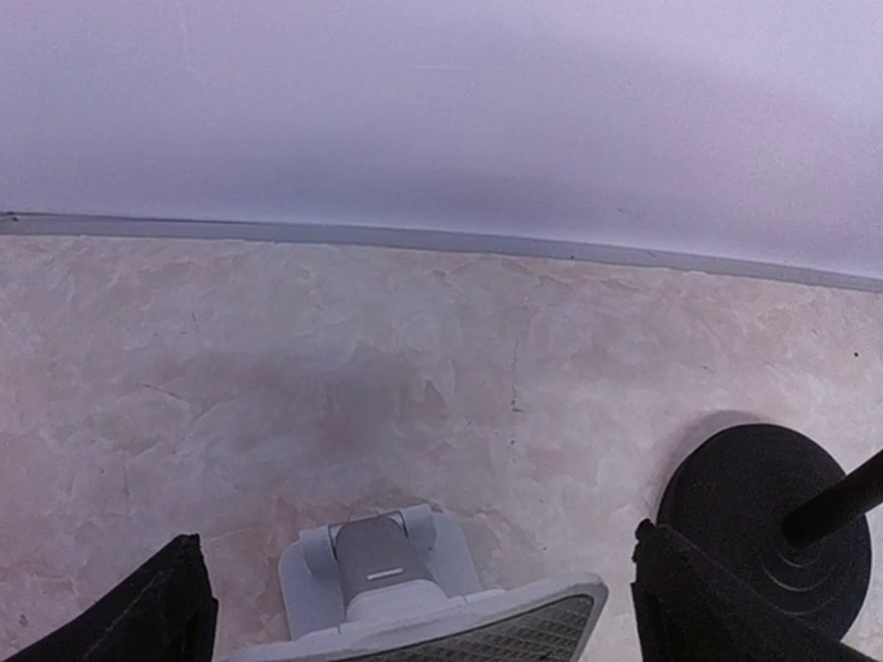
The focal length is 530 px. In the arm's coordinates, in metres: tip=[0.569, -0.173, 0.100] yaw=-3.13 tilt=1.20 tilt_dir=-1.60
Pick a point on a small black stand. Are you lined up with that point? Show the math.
Small black stand: pixel (761, 498)
Spot straight below the gripper: (402, 625)
Offset right in the picture ≈ 0.142 m
Offset up in the picture ≈ 0.029 m
Picture right, in the arm's axes = (cos(yaw), sin(yaw)) = (cos(-3.13), sin(-3.13)) = (-1.000, -0.012)
Picture up, in the arm's axes = (-sin(yaw), cos(yaw)) = (0.012, -1.000)
Move = offset right * picture right + offset up * picture up = 0.142 * (-1.000, -0.012) + 0.029 * (0.012, -1.000) = (-0.142, -0.031) m
Goal = tip + move = (0.569, -0.173) + (-0.142, -0.031) = (0.427, -0.204) m
Length of the move = sqrt((-0.142)^2 + (-0.031)^2) = 0.145 m
Lined up (within 0.02 m)? 0.145 >= 0.02, so no
